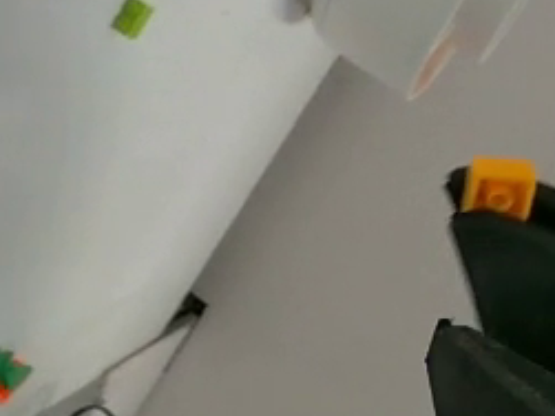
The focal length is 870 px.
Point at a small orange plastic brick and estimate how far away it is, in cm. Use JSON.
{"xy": [500, 186], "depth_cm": 23.6}
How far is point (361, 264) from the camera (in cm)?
86.6
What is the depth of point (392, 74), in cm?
53.5
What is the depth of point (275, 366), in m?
0.91
